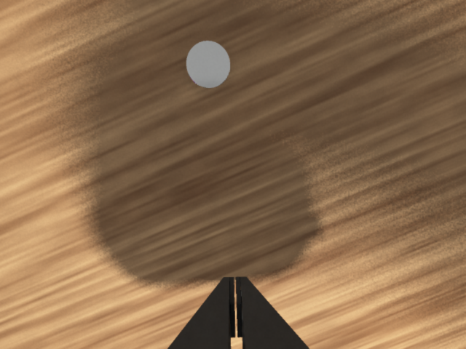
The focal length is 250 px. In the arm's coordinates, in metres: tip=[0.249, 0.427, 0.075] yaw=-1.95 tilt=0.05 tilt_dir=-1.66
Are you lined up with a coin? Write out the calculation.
Coin: at (208, 64)
Where the gripper would land: (233, 273)
Offset right in the picture ≈ -0.008 m
Offset up in the picture ≈ 0.107 m
Picture right, in the arm's axes = (cos(yaw), sin(yaw)) = (cos(-1.95), sin(-1.95)) = (-0.370, -0.929)
Picture up, in the arm's axes = (-sin(yaw), cos(yaw)) = (0.929, -0.370)
Move = offset right × picture right + offset up × picture up = -0.008 × (-0.370, -0.929) + 0.107 × (0.929, -0.370) = (0.102, -0.032) m
Target = tip + move = (0.249, 0.427) + (0.102, -0.032) = (0.351, 0.395) m
Distance to move = √(0.102² + (-0.032)²) = 0.107 m
Lined up (within 0.02 m)? 0.107 ≥ 0.02, so no
